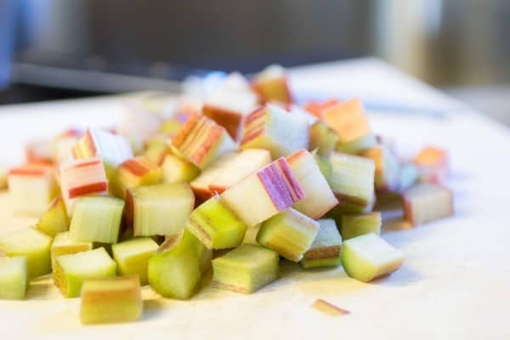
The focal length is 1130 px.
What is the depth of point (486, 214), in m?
0.345
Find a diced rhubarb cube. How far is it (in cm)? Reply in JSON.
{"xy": [263, 193], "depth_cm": 29.0}
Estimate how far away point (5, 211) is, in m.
0.357
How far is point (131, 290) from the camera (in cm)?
27.3
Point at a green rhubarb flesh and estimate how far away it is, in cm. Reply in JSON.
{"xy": [177, 267], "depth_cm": 28.7}
